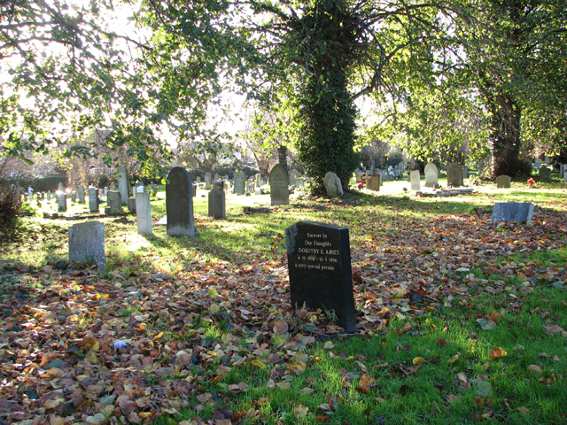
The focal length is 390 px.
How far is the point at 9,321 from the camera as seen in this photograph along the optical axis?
4289 millimetres

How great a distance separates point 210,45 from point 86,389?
6420 millimetres

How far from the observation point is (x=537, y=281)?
5.28 m

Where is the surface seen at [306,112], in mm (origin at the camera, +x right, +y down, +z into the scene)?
(1050, -4672, 18156)

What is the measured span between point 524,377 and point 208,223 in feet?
35.9

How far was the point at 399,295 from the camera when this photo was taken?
5.02 m

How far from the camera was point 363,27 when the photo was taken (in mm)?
16406

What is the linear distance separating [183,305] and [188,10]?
18.9 ft

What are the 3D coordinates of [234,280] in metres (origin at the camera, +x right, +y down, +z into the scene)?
(-0.78, 1.07, 6.17)

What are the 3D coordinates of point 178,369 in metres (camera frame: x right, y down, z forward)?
(-0.89, 1.34, 3.32)

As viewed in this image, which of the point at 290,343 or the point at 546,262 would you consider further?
the point at 546,262

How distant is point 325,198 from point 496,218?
30.2ft

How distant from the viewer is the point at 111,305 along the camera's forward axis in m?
4.95

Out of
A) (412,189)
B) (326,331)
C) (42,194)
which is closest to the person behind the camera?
(326,331)

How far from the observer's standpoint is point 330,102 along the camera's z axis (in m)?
17.6

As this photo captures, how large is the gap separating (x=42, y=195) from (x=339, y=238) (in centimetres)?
3481

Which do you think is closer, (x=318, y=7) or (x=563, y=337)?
(x=563, y=337)

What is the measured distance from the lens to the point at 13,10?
7117mm

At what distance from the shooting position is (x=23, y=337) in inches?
153

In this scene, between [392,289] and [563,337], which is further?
[392,289]

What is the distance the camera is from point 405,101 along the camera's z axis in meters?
14.7

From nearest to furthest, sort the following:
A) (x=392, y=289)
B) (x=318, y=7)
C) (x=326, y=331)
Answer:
(x=326, y=331), (x=392, y=289), (x=318, y=7)

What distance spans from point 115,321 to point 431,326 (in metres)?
3.46
